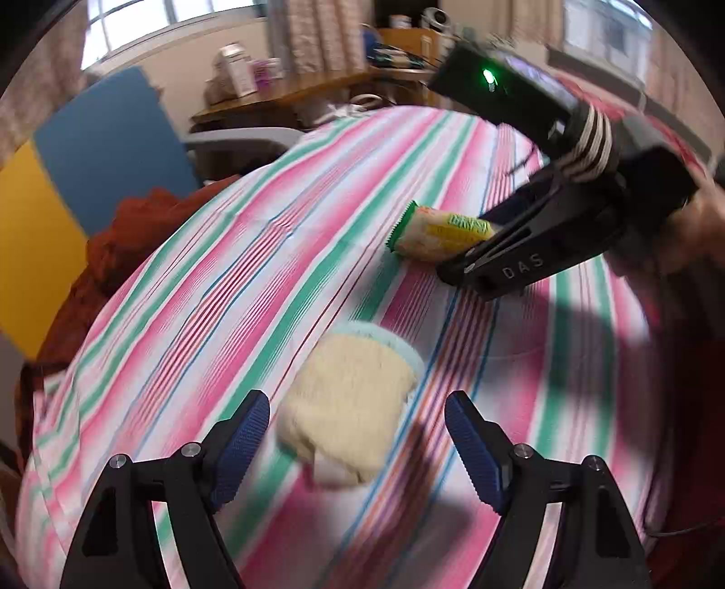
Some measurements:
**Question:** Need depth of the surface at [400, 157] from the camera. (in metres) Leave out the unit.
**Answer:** 0.299

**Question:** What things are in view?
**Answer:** Striped cloth, cream bundle, colourful packet, robot arm, gripper jaws, chair, curtains, windows

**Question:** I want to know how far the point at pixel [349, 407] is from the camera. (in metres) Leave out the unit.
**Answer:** 0.111

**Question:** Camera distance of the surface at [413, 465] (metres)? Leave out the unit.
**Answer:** 0.128

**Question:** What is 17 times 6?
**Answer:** 17 times 6 is 102.

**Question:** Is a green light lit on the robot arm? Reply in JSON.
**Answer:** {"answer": "yes"}

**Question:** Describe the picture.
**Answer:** A gripper hovers over a cream bundle on a striped cloth, while another black robot arm reaches by a colourful packet in a room with curtained windows.

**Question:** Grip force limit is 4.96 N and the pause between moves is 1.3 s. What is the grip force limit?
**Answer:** The grip force limit is 4.96 N.

